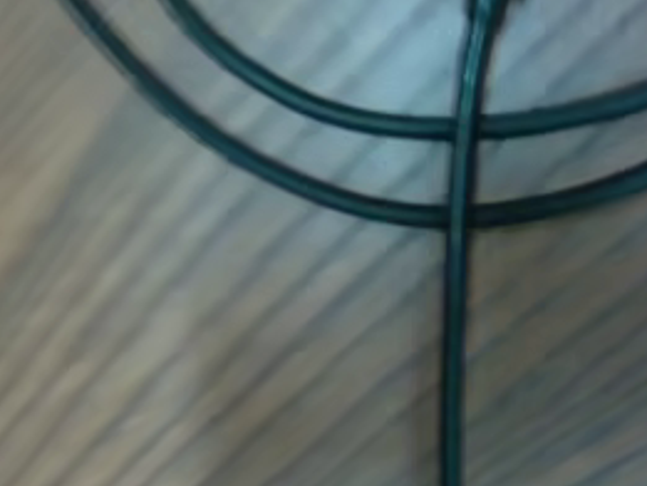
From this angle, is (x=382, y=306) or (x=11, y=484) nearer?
(x=382, y=306)

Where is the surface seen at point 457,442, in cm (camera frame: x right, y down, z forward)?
(2.8, 4.2, 17.0)

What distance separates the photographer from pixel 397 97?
16.9cm

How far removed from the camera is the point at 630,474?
16.6cm

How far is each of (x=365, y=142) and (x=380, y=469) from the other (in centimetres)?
7.0

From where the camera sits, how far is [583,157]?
0.163m

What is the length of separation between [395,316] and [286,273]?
25 mm

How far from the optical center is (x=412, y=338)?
6.79 inches

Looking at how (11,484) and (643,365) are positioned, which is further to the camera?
(11,484)

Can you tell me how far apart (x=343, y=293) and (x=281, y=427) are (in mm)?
34

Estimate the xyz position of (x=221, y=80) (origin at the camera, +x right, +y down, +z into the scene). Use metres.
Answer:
(-0.022, -0.035, 0.176)

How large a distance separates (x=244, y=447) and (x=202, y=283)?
1.53 inches

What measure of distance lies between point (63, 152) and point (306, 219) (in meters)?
0.060

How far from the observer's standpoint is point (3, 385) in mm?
194

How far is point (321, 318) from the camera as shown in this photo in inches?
6.93

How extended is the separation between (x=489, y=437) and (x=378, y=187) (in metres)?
0.057

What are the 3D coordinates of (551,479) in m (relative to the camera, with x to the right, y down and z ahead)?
(0.047, 0.049, 0.169)

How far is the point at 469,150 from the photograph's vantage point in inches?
6.44

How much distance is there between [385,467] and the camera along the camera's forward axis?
175 millimetres

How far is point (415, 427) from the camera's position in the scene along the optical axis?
0.174 meters
